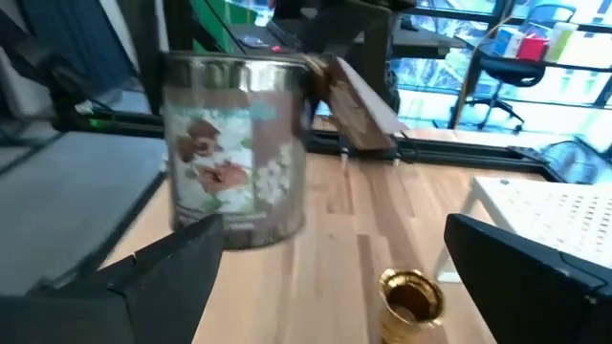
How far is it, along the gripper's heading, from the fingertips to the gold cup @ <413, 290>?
3.2 cm.
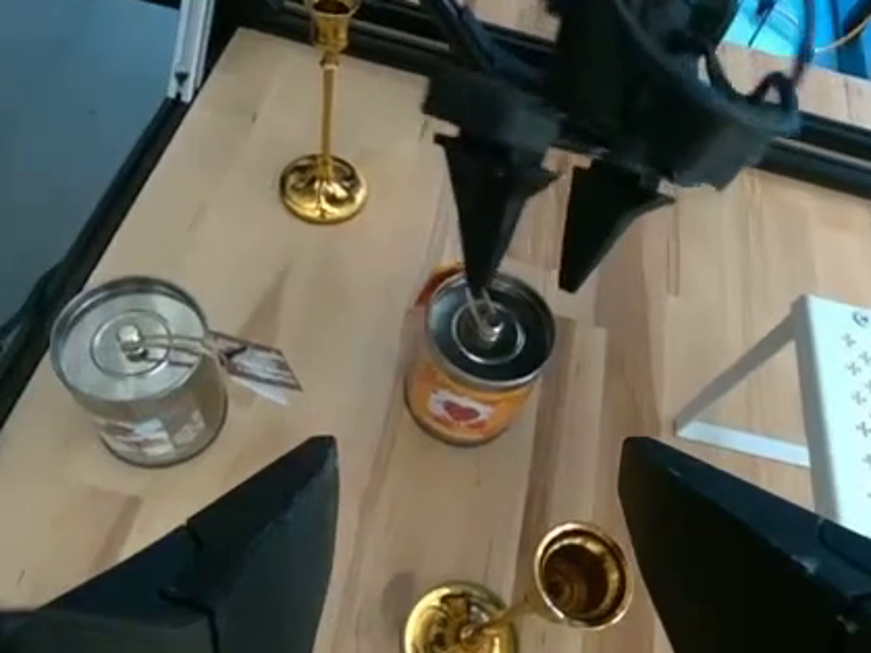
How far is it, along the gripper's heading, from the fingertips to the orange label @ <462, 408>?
25.5 cm.
